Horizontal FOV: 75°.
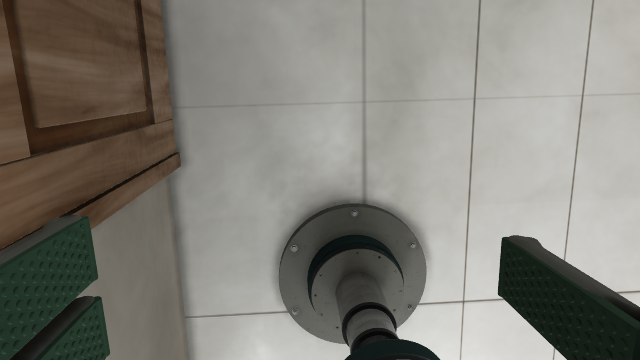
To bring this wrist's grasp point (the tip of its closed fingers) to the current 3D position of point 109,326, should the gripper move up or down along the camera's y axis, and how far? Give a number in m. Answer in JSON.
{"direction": "down", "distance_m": 0.305}

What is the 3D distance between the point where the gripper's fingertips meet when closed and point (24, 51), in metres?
0.714

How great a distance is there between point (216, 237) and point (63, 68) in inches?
34.80

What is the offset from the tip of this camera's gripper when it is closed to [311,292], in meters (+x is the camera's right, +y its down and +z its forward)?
(-0.023, 0.350, 1.264)

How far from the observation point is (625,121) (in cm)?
153.6

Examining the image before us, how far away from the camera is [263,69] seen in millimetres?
1415

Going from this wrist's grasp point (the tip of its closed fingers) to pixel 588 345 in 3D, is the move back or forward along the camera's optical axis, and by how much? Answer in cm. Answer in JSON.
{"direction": "back", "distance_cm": 4.6}

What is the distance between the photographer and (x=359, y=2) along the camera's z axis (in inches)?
54.60

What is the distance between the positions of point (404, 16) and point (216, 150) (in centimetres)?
79.6

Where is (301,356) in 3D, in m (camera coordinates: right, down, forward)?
(-0.074, 0.711, 1.668)

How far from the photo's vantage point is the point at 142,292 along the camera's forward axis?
3.882 feet

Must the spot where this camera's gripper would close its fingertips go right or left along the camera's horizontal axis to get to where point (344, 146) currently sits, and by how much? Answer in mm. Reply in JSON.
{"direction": "right", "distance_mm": 94}

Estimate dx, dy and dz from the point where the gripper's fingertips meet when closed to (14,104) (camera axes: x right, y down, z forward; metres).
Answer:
(-0.450, -0.152, 0.447)

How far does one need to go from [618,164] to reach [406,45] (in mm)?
939

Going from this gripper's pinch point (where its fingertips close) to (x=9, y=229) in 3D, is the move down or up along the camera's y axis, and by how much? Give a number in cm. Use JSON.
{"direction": "down", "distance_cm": 3.2}

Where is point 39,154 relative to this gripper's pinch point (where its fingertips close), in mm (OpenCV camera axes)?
(-452, -81, 506)

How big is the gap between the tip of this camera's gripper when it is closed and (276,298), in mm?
1503

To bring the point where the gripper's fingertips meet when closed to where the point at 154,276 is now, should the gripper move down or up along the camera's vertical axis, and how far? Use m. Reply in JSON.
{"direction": "down", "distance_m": 0.260}

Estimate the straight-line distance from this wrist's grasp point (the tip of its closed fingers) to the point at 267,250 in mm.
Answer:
1419

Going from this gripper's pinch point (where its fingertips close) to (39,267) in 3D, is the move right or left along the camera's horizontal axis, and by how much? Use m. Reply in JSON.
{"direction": "left", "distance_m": 0.082}
